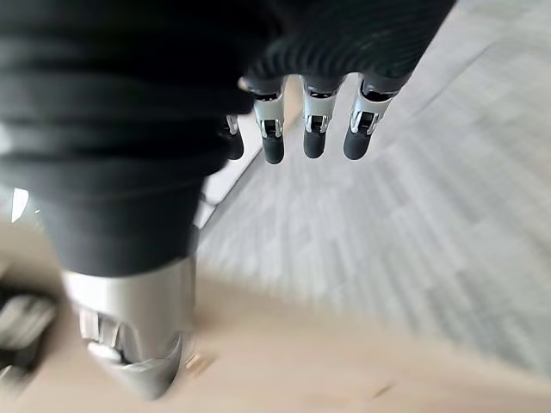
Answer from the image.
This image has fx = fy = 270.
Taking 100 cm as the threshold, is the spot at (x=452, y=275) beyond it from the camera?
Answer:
no
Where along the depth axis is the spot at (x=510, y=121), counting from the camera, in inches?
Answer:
Approximately 30.7 in.
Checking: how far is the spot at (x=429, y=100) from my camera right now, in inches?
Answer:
It's roughly 40.1 in from the lens.
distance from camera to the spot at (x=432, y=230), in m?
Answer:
The depth is 0.814 m.
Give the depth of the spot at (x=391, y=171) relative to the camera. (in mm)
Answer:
Close to 1023 mm.
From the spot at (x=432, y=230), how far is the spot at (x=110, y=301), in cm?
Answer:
That's roughly 93.0 cm.
